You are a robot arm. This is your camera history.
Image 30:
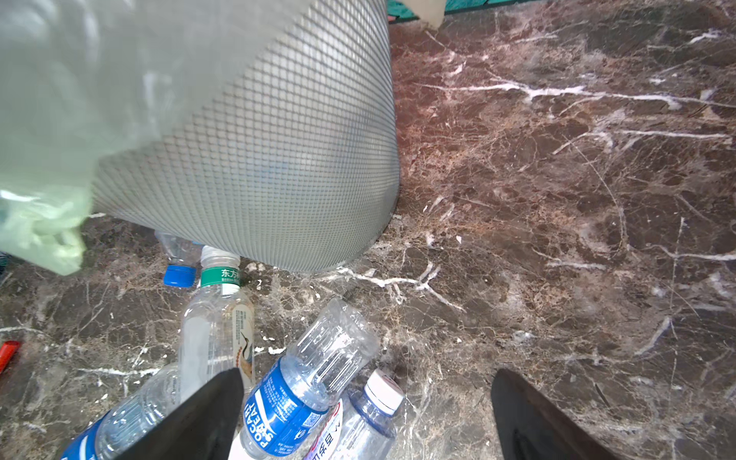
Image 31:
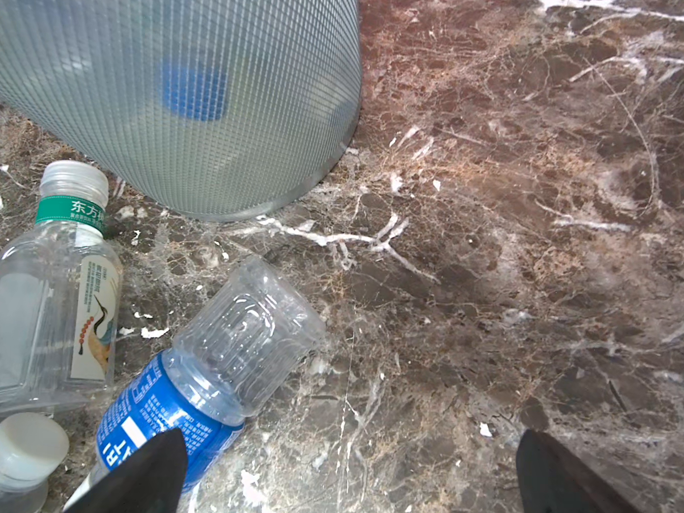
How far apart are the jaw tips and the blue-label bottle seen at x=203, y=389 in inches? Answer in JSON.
{"result_in": 4.4}
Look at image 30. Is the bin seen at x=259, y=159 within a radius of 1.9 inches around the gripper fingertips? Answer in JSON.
{"result": false}
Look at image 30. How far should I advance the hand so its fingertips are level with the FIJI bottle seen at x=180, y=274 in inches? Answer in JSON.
{"result_in": 7.6}
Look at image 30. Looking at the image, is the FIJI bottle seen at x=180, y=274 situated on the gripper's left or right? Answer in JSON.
{"result": "left"}
